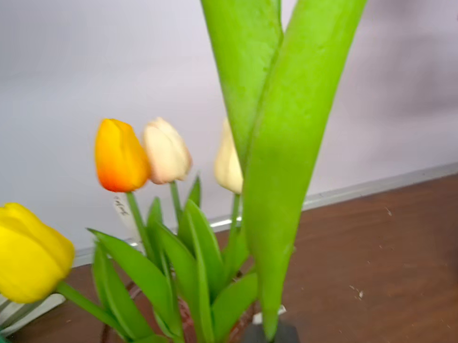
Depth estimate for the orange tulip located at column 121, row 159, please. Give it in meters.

0.195 m

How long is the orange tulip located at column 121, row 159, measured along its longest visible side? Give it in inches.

1.6 in

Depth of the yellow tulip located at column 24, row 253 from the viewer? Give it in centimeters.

14.0 cm

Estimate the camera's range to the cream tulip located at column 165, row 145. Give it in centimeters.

22.6 cm

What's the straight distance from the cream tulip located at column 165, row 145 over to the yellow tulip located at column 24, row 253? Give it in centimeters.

10.3 cm

